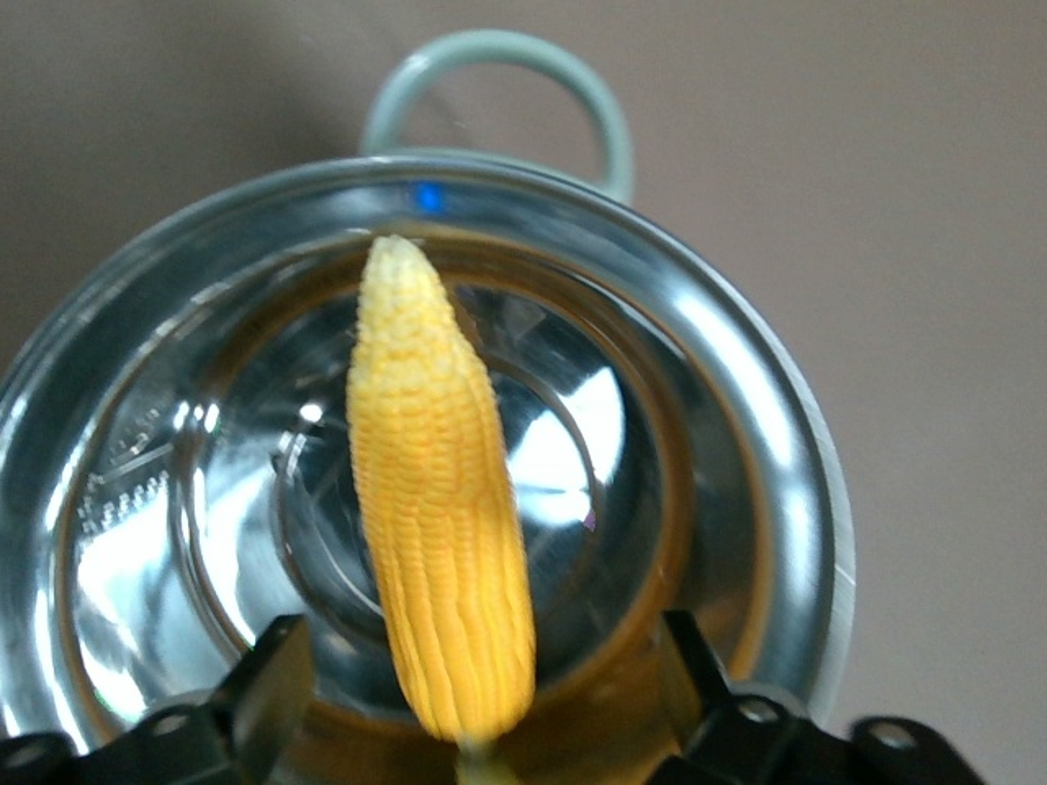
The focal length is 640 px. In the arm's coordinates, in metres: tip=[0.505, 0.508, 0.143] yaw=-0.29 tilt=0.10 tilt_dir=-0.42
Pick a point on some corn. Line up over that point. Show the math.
Corn: pixel (442, 527)
Where the gripper would land: (483, 602)
Offset right in the image ≈ -0.010 m
Offset up in the image ≈ 0.023 m
Image right, in the arm's axes = (cos(yaw), sin(yaw)) = (cos(-0.29), sin(-0.29)) = (0.958, -0.286)
Image up, in the arm's axes = (-sin(yaw), cos(yaw)) = (0.286, 0.958)
Move = offset right · image right + offset up · image up = -0.010 · (0.958, -0.286) + 0.023 · (0.286, 0.958) = (-0.003, 0.025) m
Goal = tip + move = (0.505, 0.508) + (-0.003, 0.025) = (0.502, 0.533) m
Distance to move = √((-0.003)² + 0.025²) = 0.025 m
Lined up before moving (within 0.02 m)? 0.025 ≥ 0.02, so no
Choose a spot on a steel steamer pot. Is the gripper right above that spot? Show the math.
Steel steamer pot: pixel (180, 511)
Where the gripper would land: (483, 602)
Offset right in the image ≈ -0.097 m
Offset up in the image ≈ 0.017 m
Image right, in the arm's axes = (cos(yaw), sin(yaw)) = (cos(-0.29), sin(-0.29)) = (0.958, -0.286)
Image up, in the arm's axes = (-sin(yaw), cos(yaw)) = (0.286, 0.958)
Move = offset right · image right + offset up · image up = -0.097 · (0.958, -0.286) + 0.017 · (0.286, 0.958) = (-0.088, 0.044) m
Goal = tip + move = (0.505, 0.508) + (-0.088, 0.044) = (0.417, 0.552) m
Distance to move = √((-0.088)² + 0.044²) = 0.098 m
Lined up (within 0.02 m)? 0.098 ≥ 0.02, so no
